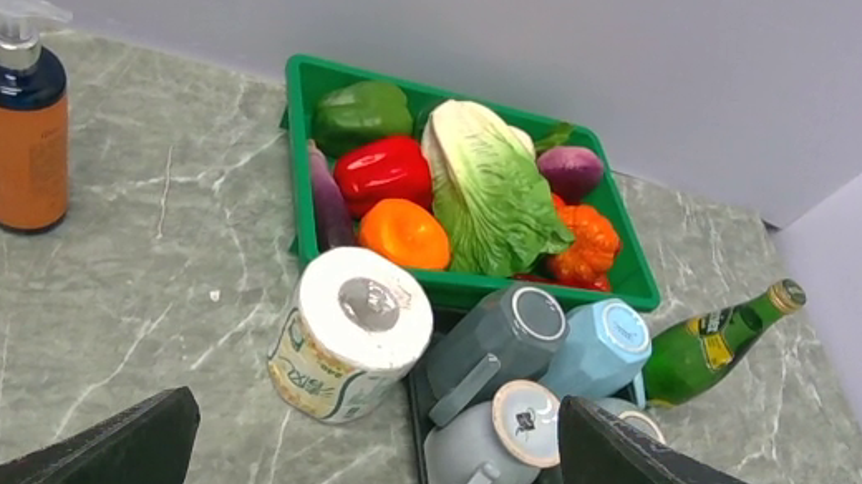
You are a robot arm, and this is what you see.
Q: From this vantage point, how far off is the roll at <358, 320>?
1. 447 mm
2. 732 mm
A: 1
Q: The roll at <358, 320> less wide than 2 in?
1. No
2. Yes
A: 1
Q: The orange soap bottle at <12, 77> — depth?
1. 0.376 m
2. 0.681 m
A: 1
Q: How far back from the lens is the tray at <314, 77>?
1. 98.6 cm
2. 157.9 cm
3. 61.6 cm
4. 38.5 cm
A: 3
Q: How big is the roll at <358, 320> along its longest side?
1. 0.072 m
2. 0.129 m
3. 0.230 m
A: 2
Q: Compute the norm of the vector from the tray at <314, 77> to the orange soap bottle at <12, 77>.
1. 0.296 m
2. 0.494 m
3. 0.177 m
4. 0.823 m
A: 1
